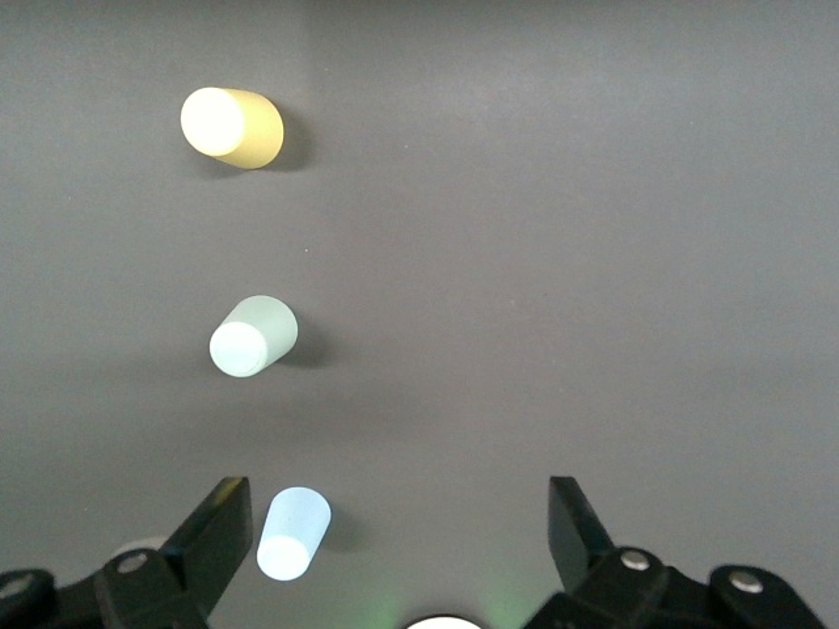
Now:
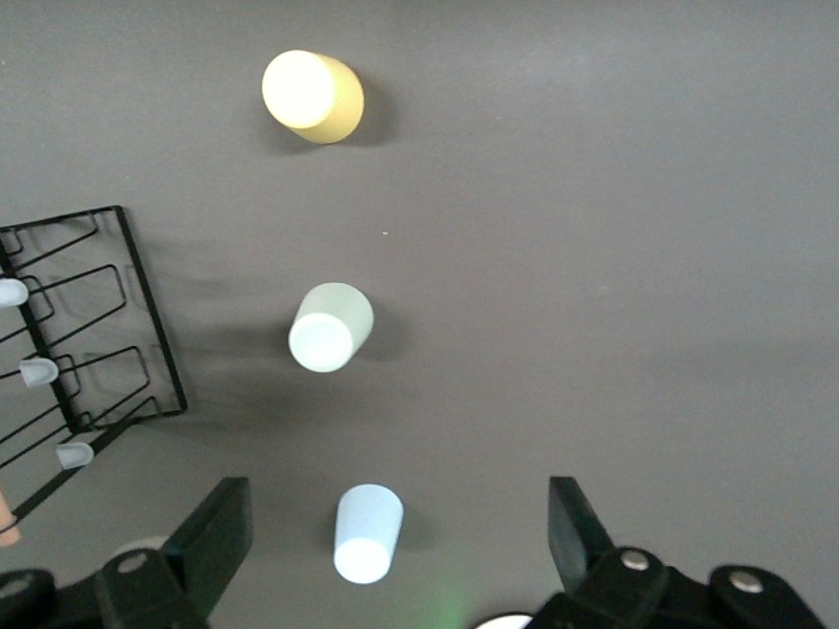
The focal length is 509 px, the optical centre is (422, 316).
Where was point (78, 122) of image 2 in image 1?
[18, 145]
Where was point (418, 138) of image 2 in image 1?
[334, 164]
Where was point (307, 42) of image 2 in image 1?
[230, 78]
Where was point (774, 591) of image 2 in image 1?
on the gripper
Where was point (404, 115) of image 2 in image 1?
[321, 144]
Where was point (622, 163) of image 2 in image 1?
[520, 189]
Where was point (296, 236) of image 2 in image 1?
[224, 252]
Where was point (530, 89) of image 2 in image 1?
[434, 122]
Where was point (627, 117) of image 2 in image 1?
[523, 148]
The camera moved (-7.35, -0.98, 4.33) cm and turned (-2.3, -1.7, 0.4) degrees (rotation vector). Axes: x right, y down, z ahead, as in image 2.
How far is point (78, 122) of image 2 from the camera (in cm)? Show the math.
In image 1: (18, 145)
Lens distortion: small
Corrected for the turn = (18, 145) rotated by (2.3, 1.7, -0.4) degrees = (35, 129)
Disparity in x = 35 − 78 = -43 px
Pixels from centre = 35 − 422 = -387 px
Depth = (focal length × move right − pixels from centre × move ahead) ÷ disparity = (509 × (-7.35) − (-387) × 4.33) ÷ (-43) = (-3741.15 − (-1675.71)) ÷ (-43) = -2065.44 ÷ (-43) = 48.0 cm
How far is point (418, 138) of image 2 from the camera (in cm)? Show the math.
In image 1: (334, 164)
Lens distortion: small
Corrected for the turn = (334, 164) rotated by (2.3, 1.7, -0.4) degrees = (347, 143)
Disparity in x = 347 − 418 = -71 px
Pixels from centre = 347 − 422 = -75 px
Depth = (focal length × move right − pixels from centre × move ahead) ÷ disparity = (509 × (-7.35) − (-75) × 4.33) ÷ (-71) = (-3741.15 − (-324.75)) ÷ (-71) = -3416.4 ÷ (-71) = 48.1 cm
